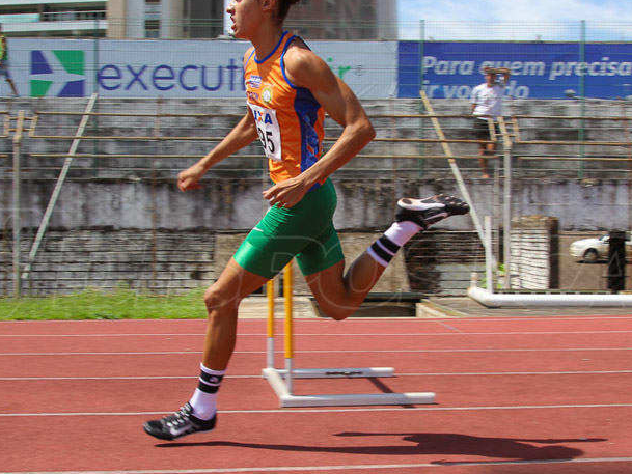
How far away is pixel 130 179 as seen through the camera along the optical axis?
49.1ft

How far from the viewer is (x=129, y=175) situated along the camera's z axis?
1573cm

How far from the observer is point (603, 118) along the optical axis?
17.1 meters

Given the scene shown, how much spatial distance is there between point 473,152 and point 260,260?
517 inches

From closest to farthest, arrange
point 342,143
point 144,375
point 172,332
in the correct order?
1. point 342,143
2. point 144,375
3. point 172,332

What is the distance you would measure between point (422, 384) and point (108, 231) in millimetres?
9592

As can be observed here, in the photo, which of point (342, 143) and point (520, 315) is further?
point (520, 315)

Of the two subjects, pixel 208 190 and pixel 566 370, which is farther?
pixel 208 190

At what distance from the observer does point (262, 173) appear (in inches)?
622

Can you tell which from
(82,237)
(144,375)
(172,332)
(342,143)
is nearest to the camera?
(342,143)

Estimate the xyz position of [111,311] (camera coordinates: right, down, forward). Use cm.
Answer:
(-250, 92, 1150)

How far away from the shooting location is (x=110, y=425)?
15.8 ft

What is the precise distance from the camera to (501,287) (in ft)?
42.5

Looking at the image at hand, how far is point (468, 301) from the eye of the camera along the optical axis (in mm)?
13031

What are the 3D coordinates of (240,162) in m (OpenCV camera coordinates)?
(-1.35, -1.33, 16.83)

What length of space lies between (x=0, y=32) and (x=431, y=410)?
17965 millimetres

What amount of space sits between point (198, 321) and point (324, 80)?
22.6ft

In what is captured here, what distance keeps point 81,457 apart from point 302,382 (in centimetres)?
225

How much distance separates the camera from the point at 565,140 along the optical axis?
18738mm

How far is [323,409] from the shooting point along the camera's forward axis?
17.2 feet

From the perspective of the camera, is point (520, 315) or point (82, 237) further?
point (82, 237)

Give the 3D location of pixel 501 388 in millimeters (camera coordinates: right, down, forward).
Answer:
(1192, 972, 5982)

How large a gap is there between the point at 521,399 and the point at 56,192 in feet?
34.6
